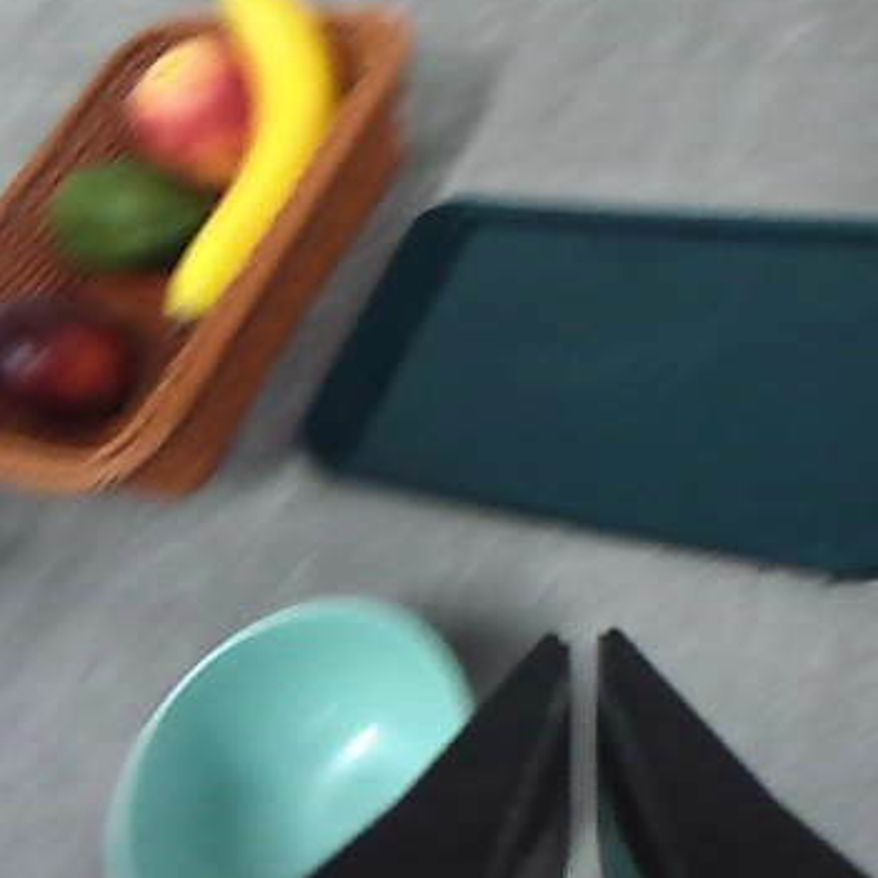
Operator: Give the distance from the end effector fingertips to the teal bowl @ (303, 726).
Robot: roughly 29.6 cm
